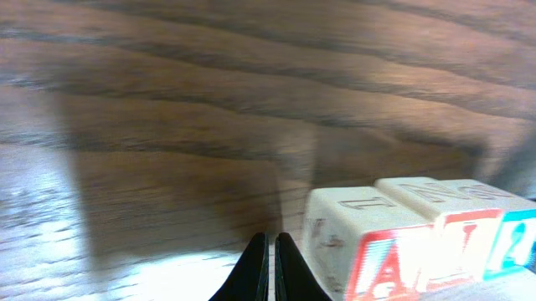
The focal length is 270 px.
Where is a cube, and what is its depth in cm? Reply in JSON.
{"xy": [365, 246], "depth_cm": 7.6}
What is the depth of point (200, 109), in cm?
8.0
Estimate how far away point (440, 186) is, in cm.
11.2
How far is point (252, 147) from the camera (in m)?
0.09
